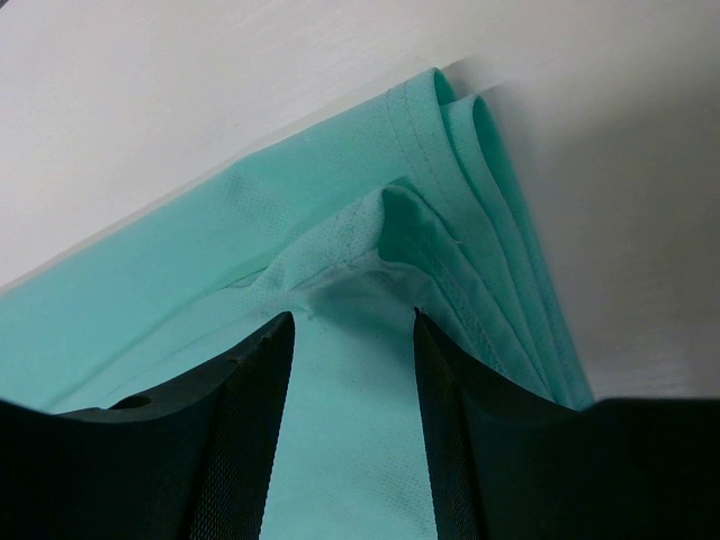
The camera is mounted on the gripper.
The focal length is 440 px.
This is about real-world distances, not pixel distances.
From the spot at column 410, row 403 to the spot at column 406, row 99 it is 10 centimetres.
Of the spot at column 179, row 142 and the spot at column 406, row 99, the one farther from the camera is the spot at column 179, row 142.
The spot at column 545, row 110 lies at a distance from the spot at column 78, row 233 of about 21 centimetres.
Given the spot at column 322, row 233 and the spot at column 545, row 110, the farther one from the lens is the spot at column 322, row 233.
